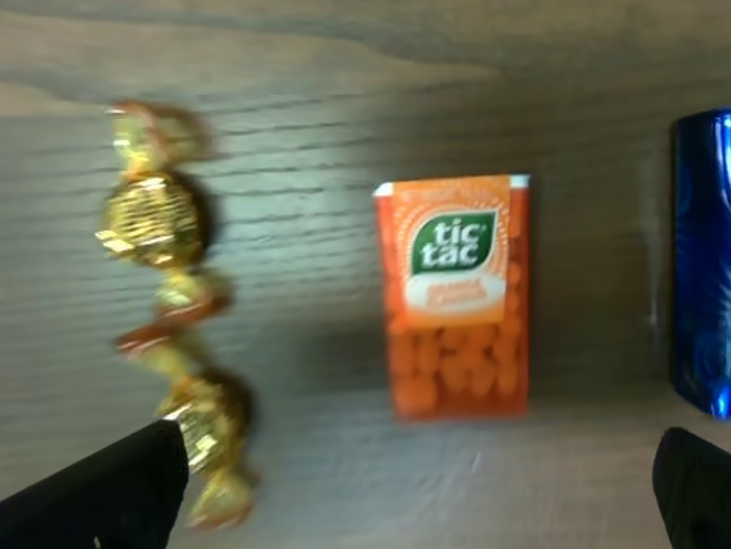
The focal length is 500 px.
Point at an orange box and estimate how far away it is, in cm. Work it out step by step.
Position in the image: (453, 220)
Endpoints: (450, 179), (461, 416)
Size in pixels = √((461 − 450)² + (416 − 179)²) = 237 px
Physical size ≈ 6.2 cm
Distance = focal length × physical size ÷ size in pixels = 500 × 6.2 ÷ 237 = 13.1 cm
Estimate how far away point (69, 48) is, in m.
0.126
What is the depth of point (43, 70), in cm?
12.6
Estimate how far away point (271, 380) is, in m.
0.142
